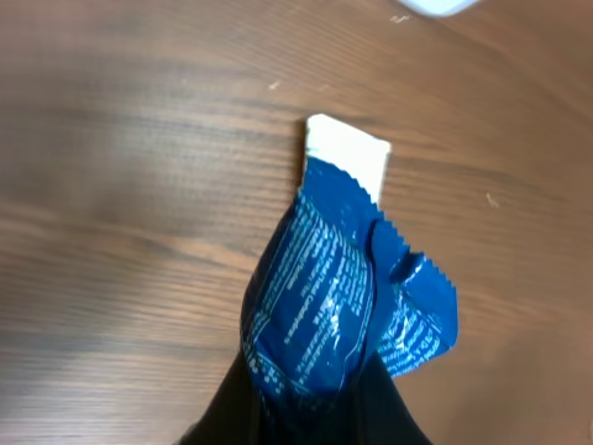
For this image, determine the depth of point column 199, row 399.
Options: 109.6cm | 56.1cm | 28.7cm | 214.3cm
28.7cm
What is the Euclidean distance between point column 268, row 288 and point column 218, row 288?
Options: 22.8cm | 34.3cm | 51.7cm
22.8cm
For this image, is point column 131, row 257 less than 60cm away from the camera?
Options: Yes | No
Yes
